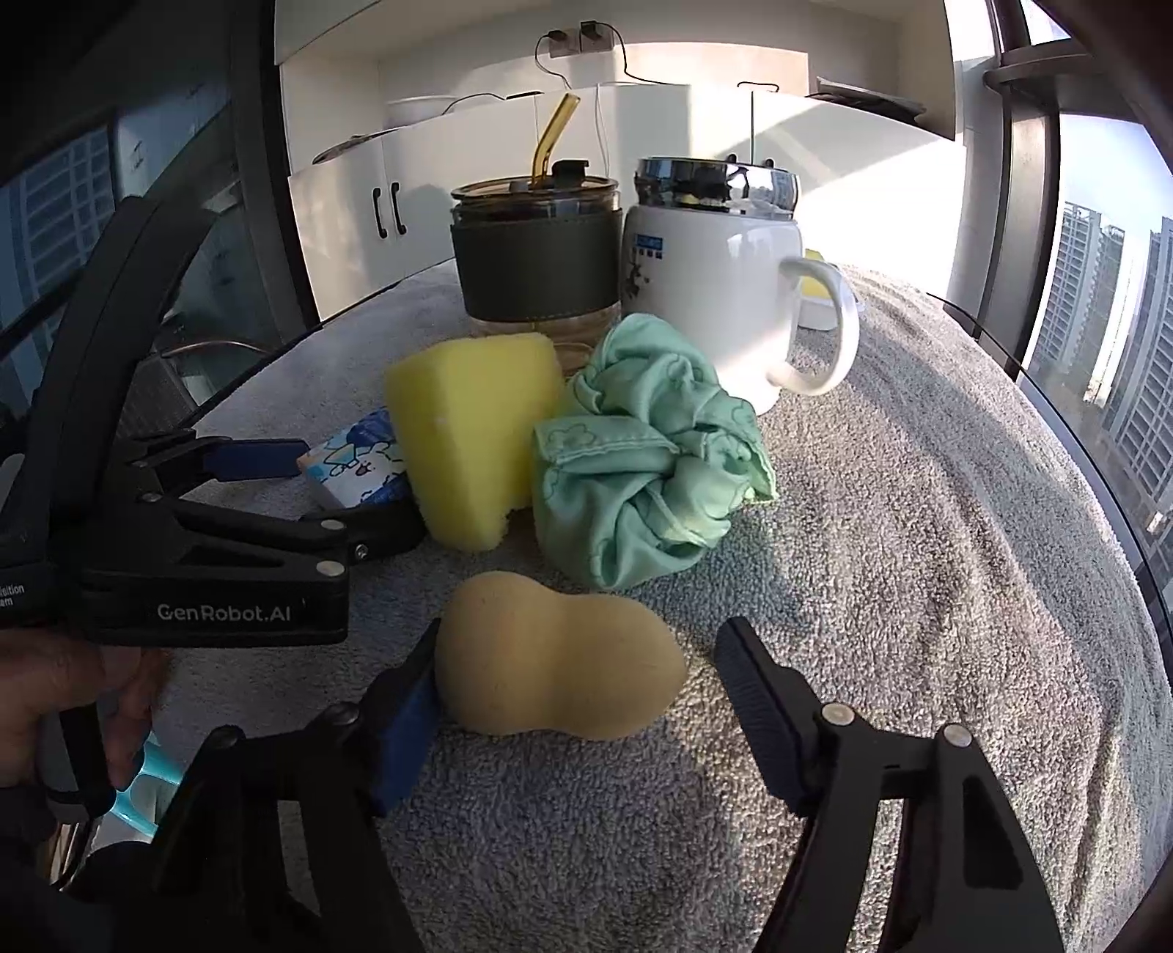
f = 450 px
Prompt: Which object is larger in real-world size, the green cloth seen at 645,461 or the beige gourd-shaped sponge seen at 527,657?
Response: the green cloth

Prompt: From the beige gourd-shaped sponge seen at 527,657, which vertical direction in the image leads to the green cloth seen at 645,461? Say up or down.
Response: up

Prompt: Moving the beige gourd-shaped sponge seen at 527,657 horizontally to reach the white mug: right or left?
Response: right

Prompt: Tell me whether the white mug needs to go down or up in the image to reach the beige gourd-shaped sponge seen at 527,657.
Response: down

